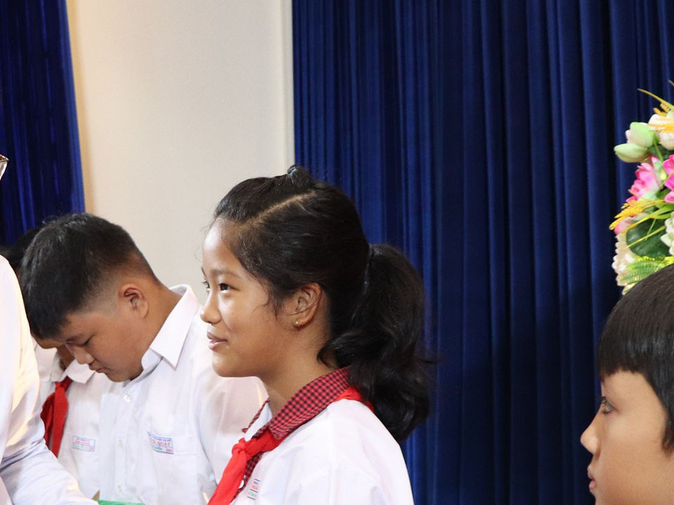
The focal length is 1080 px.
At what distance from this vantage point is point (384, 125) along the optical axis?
14.4ft

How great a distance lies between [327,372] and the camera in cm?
158

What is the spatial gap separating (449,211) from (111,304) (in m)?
1.90

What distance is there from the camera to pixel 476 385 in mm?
3844

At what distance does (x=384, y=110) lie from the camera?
14.5 feet

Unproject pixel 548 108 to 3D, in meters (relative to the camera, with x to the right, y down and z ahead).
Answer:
(0.68, -0.46, 3.65)

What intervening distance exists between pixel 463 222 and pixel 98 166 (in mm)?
1547

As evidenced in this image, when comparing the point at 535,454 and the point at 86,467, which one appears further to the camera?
the point at 535,454

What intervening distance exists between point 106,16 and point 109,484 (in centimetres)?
258

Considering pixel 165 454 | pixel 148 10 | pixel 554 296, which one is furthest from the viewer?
pixel 148 10

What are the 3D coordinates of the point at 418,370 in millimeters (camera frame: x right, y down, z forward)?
(122, 178, 1631)

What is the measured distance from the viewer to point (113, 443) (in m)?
2.48

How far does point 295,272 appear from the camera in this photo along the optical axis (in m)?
1.57

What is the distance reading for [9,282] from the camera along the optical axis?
1.78m

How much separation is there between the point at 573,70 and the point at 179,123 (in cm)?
181

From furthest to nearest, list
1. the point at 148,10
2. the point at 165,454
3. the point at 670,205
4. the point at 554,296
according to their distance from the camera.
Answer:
the point at 148,10 > the point at 554,296 > the point at 165,454 > the point at 670,205

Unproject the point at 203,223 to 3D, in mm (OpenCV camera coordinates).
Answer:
(-575, -124, 4649)

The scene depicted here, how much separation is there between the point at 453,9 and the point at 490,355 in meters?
1.26

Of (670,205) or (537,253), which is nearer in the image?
(670,205)

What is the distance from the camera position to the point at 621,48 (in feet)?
11.0

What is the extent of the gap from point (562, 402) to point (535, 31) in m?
1.21

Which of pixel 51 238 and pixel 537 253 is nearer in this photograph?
pixel 51 238

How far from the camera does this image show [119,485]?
8.04 ft
